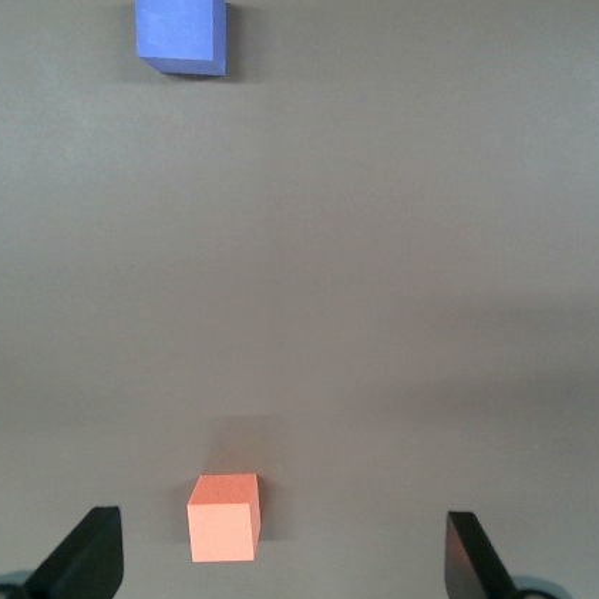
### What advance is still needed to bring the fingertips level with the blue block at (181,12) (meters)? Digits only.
0.285

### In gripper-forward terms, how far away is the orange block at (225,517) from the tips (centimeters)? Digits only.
34.1

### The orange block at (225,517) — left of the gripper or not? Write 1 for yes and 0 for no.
1

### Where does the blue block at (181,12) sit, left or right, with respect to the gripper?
left

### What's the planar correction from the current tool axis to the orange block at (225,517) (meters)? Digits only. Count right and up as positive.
[-0.081, -0.167]

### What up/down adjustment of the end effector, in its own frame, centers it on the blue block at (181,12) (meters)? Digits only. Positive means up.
0.264

